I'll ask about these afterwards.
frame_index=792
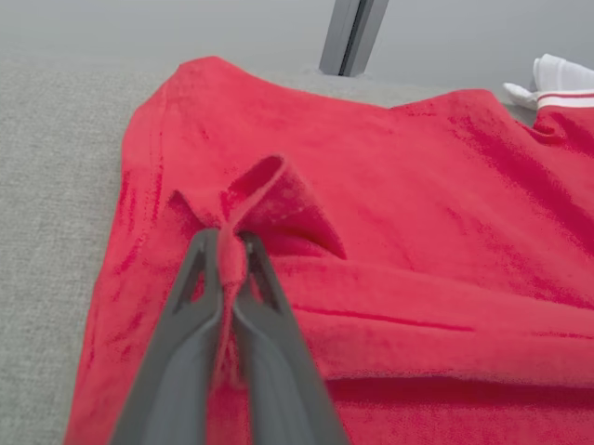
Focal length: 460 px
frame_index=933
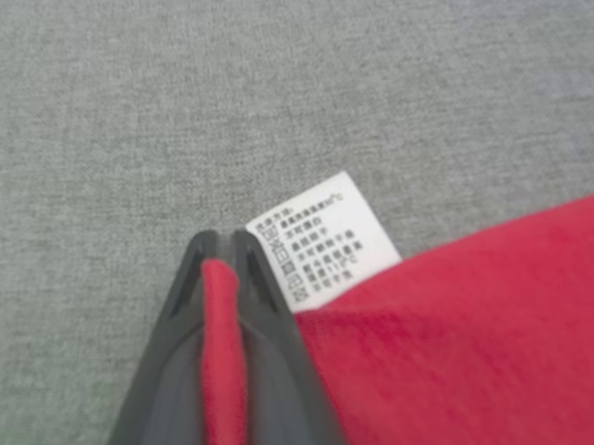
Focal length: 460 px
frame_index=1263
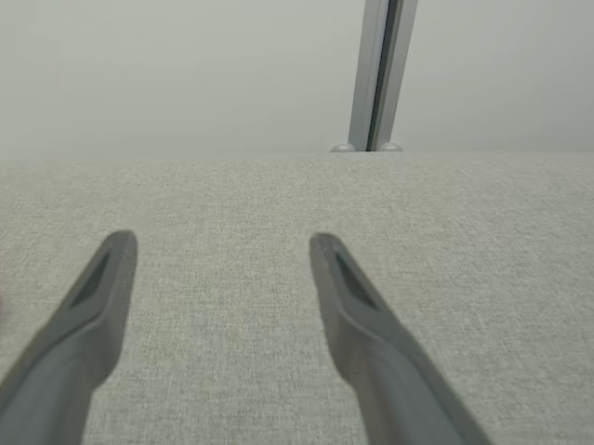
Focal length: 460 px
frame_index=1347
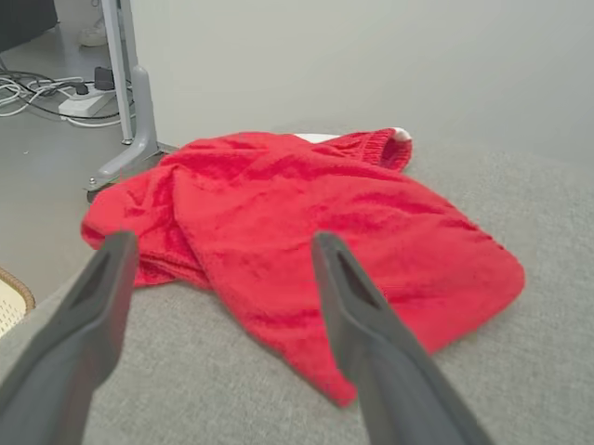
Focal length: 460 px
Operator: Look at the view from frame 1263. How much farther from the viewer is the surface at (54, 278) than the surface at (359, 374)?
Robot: About 16.4 centimeters.
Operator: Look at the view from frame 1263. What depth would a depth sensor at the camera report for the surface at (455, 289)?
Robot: About 25.3 centimeters.
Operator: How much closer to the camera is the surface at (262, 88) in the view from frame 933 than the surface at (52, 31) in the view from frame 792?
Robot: 43.0 centimeters.
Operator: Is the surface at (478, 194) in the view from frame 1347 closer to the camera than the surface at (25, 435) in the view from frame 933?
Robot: No.
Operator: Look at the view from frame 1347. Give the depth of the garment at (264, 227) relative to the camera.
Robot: About 25.7 centimeters.
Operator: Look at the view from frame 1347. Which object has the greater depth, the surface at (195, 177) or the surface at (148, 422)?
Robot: The surface at (195, 177).
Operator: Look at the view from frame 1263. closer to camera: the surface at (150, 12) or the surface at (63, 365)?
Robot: The surface at (63, 365).
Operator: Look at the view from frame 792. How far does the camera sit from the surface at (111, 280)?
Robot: About 14.6 centimeters.
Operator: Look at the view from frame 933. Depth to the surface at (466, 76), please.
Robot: About 10.7 centimeters.
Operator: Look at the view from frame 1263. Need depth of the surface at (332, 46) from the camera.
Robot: About 62.4 centimeters.
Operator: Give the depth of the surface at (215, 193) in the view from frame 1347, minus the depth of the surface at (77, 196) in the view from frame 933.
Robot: 19.6 centimeters.
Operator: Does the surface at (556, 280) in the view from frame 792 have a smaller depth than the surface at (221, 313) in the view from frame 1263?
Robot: Yes.
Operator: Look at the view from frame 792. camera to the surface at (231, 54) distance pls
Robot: About 58.3 centimeters.
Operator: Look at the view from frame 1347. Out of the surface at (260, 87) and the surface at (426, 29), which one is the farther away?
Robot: The surface at (260, 87).
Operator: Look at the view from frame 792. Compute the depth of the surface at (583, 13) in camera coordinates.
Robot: About 60.1 centimeters.
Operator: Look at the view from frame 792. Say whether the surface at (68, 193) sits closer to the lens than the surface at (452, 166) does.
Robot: Yes.
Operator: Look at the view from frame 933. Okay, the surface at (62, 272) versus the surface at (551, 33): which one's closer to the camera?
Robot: The surface at (62, 272).
